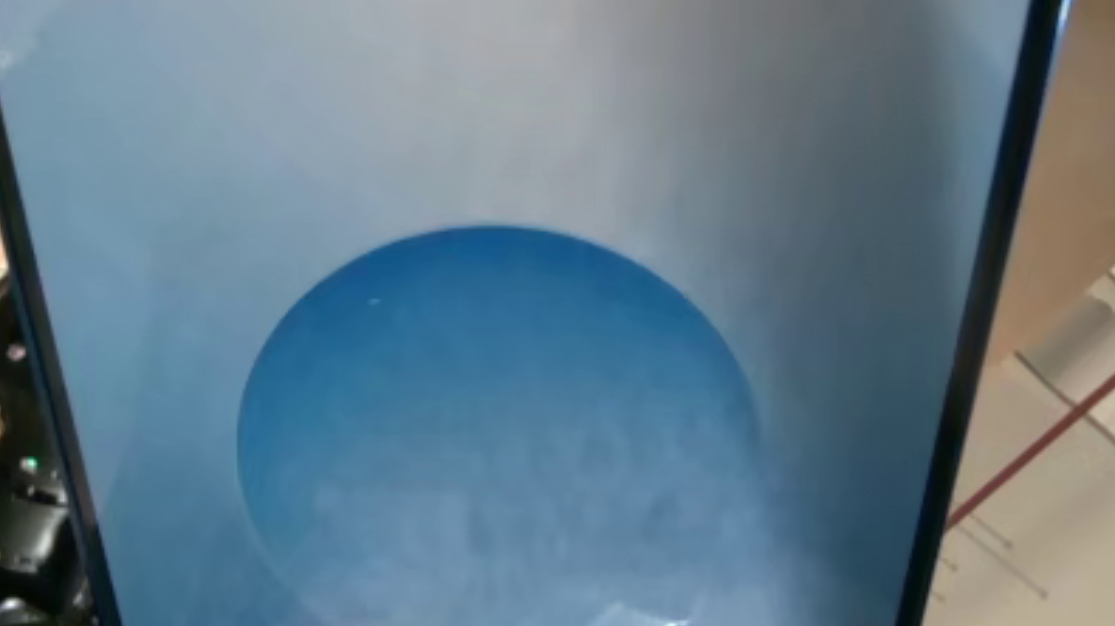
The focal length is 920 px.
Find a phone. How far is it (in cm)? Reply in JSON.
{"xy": [506, 142], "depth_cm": 6.7}
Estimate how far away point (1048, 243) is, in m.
0.844
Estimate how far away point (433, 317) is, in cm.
7.3
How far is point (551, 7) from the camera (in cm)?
6.3
